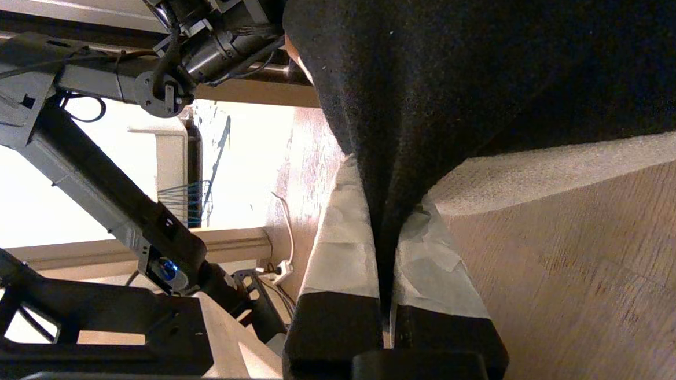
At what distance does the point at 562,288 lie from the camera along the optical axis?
546 millimetres

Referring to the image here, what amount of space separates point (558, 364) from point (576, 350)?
3.9 centimetres

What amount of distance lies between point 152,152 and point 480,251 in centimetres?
304.1

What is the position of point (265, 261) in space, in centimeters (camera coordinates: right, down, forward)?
(-30.3, 30.3, 158.2)

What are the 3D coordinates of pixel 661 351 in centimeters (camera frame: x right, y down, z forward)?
(39.3, 19.6, 44.3)

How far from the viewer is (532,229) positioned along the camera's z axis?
1.933 feet

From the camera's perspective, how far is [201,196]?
10.760ft

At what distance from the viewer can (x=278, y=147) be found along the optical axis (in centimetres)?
162.6

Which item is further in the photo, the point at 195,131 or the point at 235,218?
the point at 195,131

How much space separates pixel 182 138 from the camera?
10.442ft

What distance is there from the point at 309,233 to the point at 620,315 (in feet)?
3.120

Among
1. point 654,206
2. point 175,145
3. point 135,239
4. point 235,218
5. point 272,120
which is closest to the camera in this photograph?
point 654,206

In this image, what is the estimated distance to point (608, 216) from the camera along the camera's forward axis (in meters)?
0.493

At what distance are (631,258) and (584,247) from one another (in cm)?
5.7

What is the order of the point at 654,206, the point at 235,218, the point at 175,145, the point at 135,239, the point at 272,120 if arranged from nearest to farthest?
the point at 654,206 → the point at 135,239 → the point at 272,120 → the point at 235,218 → the point at 175,145

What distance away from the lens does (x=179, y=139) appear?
317.3cm

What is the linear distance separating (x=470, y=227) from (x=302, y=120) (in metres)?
0.864

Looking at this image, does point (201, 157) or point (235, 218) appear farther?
point (201, 157)

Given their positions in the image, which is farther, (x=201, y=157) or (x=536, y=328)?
(x=201, y=157)

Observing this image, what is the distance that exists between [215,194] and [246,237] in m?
1.350

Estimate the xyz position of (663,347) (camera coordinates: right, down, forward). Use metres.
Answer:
(0.393, 0.190, 0.441)

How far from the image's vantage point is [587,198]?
51.6 centimetres

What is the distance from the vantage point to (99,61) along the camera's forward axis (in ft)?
1.582
